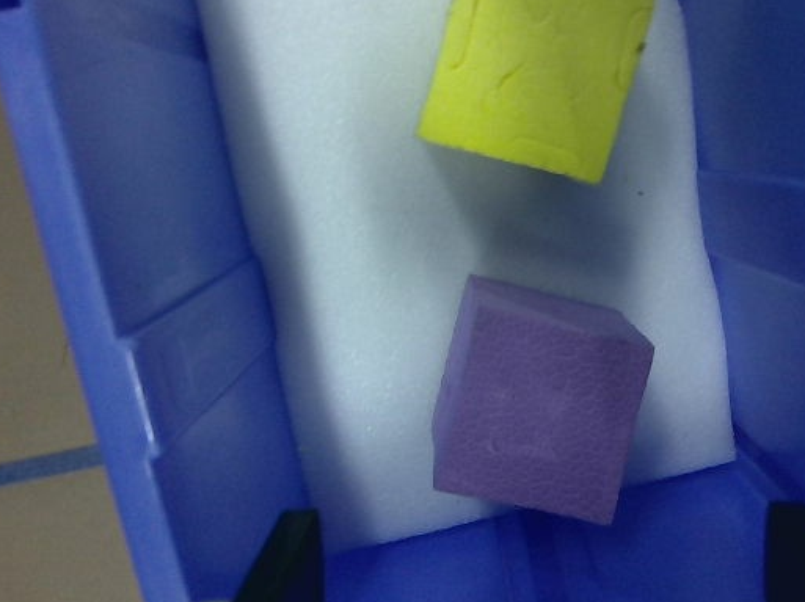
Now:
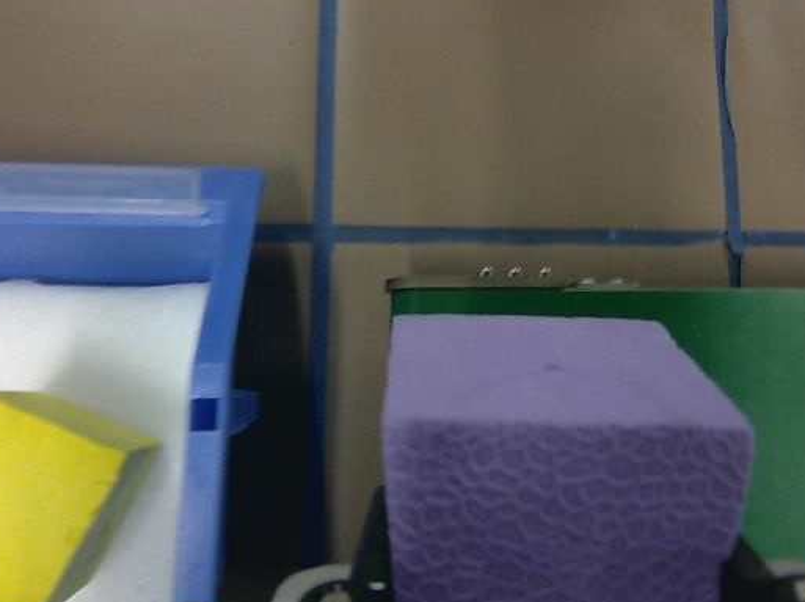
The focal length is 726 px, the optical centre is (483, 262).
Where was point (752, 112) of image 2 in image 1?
out of view
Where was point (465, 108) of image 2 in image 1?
out of view
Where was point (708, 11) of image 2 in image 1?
out of view
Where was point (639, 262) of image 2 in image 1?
out of view
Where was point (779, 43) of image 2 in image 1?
out of view
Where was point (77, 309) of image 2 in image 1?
out of view
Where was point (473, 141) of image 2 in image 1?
out of view
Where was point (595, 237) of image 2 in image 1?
out of view
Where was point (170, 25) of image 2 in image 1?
out of view
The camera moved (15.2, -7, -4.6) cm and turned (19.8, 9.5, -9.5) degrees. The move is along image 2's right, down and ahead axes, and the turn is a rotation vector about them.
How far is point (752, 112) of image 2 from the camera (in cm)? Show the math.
Same point in image 1: out of view, so can't triangulate
Depth ~ 45.5 cm
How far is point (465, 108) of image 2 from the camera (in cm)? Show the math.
Same point in image 1: out of view, so can't triangulate
Depth ~ 41.7 cm
